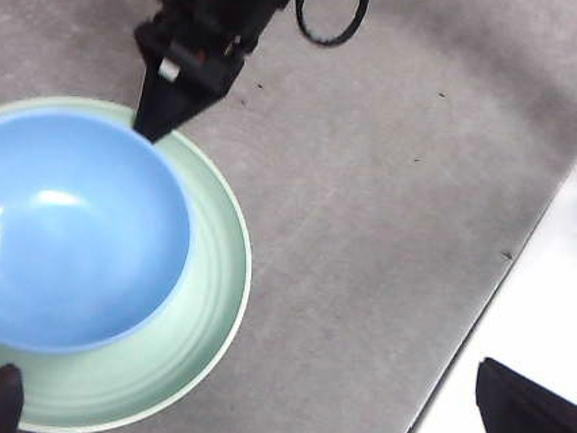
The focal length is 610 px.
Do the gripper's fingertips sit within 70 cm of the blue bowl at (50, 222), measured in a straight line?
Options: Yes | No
Yes

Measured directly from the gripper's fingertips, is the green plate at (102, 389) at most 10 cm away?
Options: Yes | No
No

